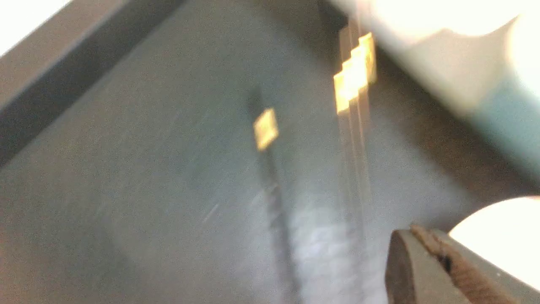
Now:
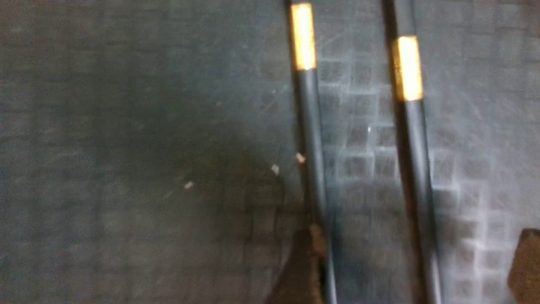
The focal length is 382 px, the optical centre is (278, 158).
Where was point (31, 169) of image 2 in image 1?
[124, 214]
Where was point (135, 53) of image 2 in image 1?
[182, 150]
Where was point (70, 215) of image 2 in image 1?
[147, 238]
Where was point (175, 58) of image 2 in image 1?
[203, 150]
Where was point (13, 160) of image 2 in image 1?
[114, 210]
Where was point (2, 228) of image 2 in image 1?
[105, 251]
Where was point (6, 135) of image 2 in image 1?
[110, 197]
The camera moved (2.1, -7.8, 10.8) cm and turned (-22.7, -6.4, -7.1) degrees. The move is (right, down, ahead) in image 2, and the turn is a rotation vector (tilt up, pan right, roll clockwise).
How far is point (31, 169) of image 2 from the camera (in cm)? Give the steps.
Same point in image 1: (124, 214)
Lens distortion: small
Without the rotation = (124, 214) rotated by (22.7, 6.4, 7.1) degrees = (172, 44)
Disparity in x = 172 - 31 = 141 px
Pixels from centre = 172 - 278 = -106 px
Depth = (focal length * move right - pixels from centre * move ahead) / disparity = (382 * 2.1 - (-106) * 10.8) / 141 = (802.2 - (-1144.8)) / 141 = 1947 / 141 = 13.8 cm
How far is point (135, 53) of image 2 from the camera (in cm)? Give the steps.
Same point in image 1: (182, 150)
Lens distortion: small
Without the rotation = (182, 150) rotated by (22.7, 6.4, 7.1) degrees = (231, -20)
Disparity in x = 231 - 135 = 96 px
Pixels from centre = 231 - 278 = -47 px
Depth = (focal length * move right - pixels from centre * move ahead) / disparity = (382 * 2.1 - (-47) * 10.8) / 96 = (802.2 - (-507.6)) / 96 = 1309.8 / 96 = 13.6 cm
